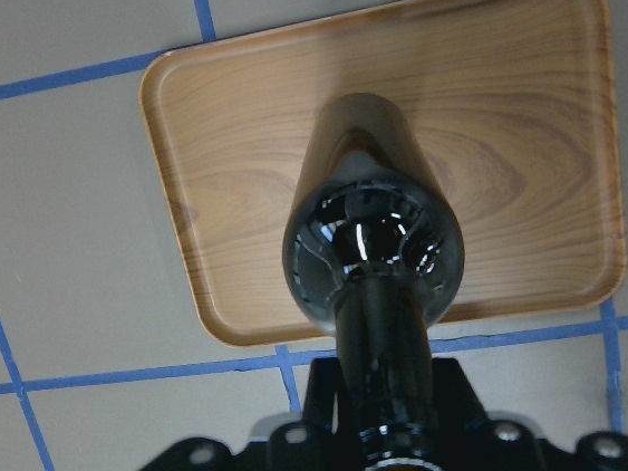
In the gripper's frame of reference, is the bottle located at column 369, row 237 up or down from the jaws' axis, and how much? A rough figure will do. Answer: up 4 centimetres
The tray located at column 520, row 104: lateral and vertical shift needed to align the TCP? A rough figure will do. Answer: right 10 centimetres, up 10 centimetres
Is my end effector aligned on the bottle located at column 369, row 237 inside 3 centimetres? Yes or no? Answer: no
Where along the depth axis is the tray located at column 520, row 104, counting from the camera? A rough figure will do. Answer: about 34 centimetres
